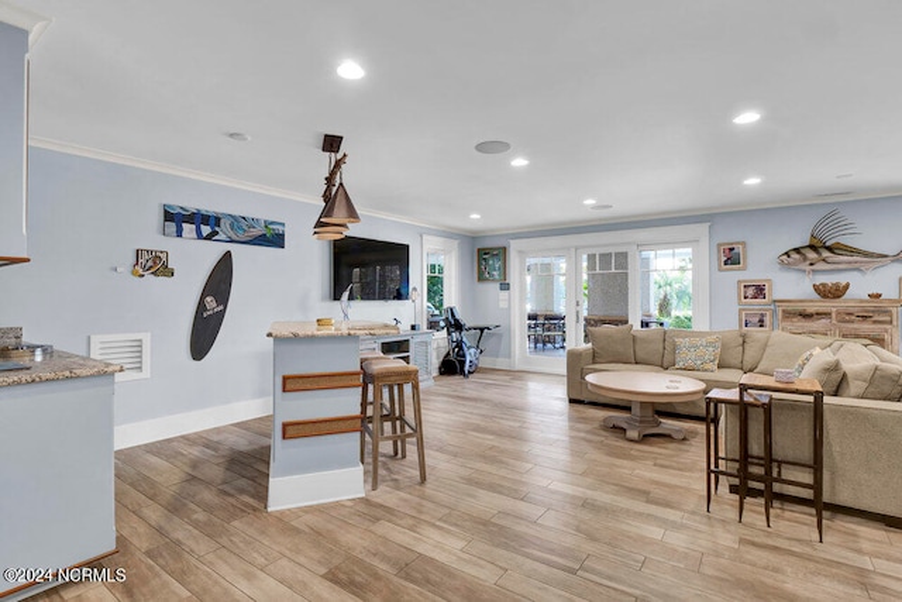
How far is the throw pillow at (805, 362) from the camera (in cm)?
324.2
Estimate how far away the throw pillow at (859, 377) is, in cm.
256.4
